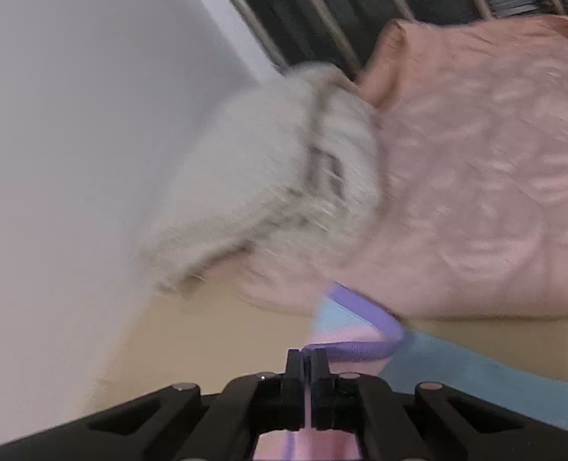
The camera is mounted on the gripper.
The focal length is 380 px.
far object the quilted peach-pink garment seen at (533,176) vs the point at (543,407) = quilted peach-pink garment seen at (533,176)
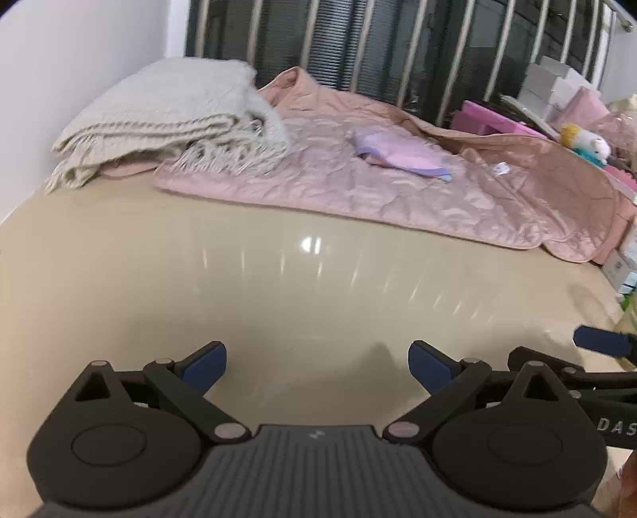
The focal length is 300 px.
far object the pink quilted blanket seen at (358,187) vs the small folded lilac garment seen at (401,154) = small folded lilac garment
